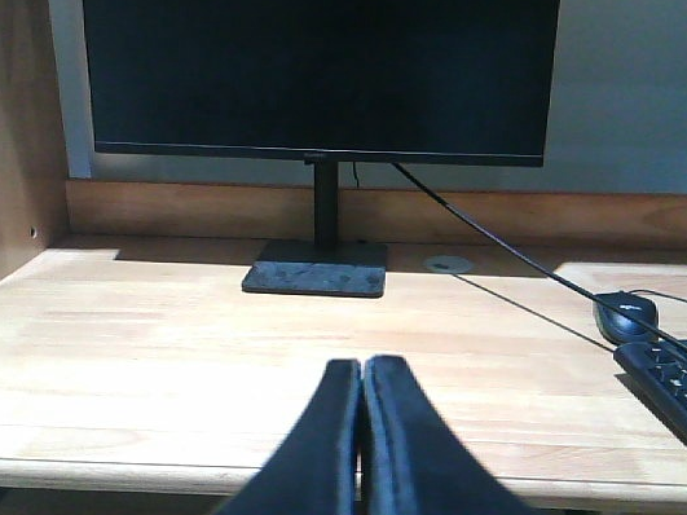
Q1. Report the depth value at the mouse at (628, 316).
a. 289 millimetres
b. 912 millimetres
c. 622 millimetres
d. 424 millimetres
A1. c

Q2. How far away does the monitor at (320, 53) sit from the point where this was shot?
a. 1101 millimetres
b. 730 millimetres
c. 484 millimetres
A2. b

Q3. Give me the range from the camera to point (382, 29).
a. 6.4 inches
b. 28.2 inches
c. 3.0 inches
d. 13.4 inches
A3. b

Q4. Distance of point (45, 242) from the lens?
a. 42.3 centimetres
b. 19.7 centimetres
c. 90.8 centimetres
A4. c

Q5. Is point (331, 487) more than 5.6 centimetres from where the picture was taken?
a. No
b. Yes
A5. b

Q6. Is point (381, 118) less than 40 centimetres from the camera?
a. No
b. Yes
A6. a

